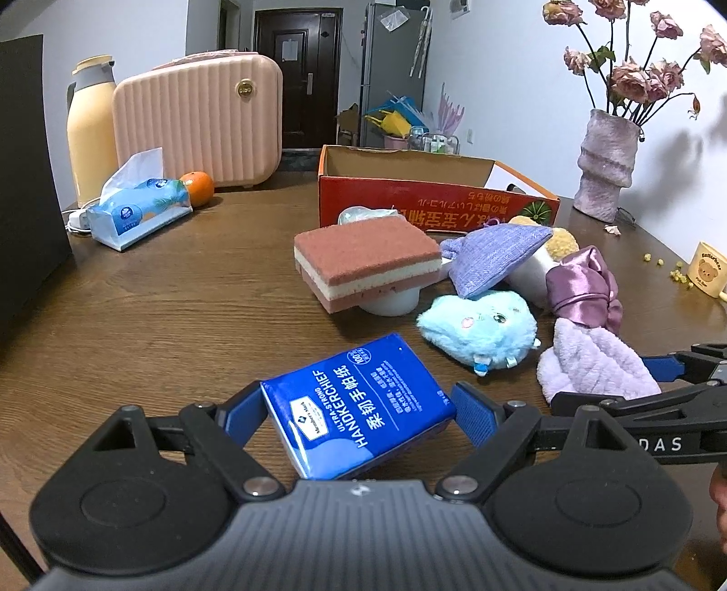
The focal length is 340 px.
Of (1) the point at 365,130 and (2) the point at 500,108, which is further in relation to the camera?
(1) the point at 365,130

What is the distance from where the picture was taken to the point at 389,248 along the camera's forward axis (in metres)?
0.249

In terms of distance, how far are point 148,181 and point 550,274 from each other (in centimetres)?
51.0

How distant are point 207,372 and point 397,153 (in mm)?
502

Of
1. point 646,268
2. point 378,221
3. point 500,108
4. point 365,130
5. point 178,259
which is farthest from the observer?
point 365,130

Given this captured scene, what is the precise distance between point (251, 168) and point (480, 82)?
1697 mm

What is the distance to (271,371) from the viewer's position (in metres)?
0.226

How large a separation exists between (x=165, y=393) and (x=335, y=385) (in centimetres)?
13.9

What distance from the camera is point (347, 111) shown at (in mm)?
3943

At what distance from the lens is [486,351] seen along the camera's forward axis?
0.704ft

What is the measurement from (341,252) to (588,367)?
18.8 cm

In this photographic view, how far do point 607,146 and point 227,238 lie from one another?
0.726 m

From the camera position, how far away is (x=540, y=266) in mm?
291

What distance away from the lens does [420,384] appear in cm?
14.4

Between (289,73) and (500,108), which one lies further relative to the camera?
(289,73)

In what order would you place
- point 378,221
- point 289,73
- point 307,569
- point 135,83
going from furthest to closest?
point 289,73, point 135,83, point 378,221, point 307,569

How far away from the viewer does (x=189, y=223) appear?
426 mm

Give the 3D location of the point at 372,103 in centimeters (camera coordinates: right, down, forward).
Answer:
(9.4, -179.6, 267.0)

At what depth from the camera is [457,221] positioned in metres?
0.413

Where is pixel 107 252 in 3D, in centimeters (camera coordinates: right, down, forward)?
(-33.9, -6.9, 35.6)

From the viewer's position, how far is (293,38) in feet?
11.487

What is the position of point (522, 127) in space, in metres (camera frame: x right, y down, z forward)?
(0.708, -0.777, 1.235)

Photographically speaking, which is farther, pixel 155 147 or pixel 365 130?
pixel 365 130
